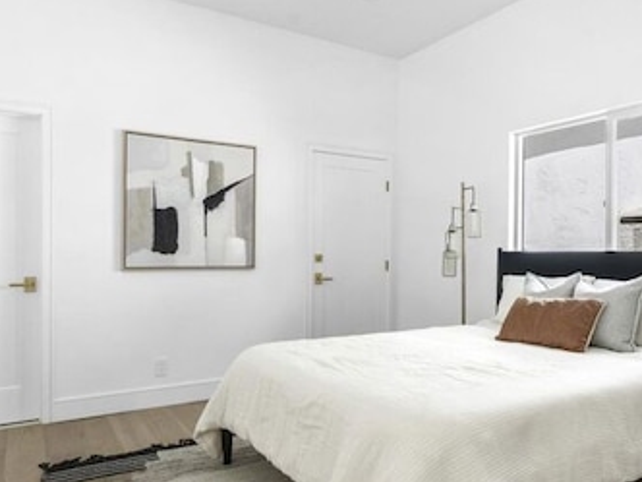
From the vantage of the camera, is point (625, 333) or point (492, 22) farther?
point (492, 22)

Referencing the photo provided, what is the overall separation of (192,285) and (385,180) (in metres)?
2.03

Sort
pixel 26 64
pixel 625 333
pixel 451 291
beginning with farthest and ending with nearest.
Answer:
1. pixel 451 291
2. pixel 26 64
3. pixel 625 333

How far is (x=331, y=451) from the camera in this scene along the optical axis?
6.20 feet

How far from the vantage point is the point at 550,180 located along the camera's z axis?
3.77 metres

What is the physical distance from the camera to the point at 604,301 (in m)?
2.69

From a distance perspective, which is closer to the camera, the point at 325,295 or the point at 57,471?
the point at 57,471

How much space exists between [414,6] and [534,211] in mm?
1778

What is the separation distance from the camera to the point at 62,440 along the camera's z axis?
3355 millimetres

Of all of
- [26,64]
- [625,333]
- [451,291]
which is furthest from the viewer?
[451,291]

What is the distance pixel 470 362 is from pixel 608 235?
5.42 ft

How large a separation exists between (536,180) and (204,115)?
8.37 feet

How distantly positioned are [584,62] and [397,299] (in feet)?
8.52

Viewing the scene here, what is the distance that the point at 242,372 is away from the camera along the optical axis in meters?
2.60

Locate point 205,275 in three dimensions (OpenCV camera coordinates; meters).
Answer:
(-0.86, 0.27, 4.23)

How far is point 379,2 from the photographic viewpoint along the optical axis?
4014mm

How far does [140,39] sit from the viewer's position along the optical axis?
13.2 feet

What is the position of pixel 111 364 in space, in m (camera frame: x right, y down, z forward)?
(-1.44, 0.86, 3.88)

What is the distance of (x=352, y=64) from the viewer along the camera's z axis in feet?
16.2

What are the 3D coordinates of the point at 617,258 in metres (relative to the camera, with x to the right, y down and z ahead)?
(1.79, 0.10, 3.12)

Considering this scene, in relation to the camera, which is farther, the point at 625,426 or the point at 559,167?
the point at 559,167

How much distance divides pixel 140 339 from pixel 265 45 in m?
2.51

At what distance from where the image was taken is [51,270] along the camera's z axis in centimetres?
371
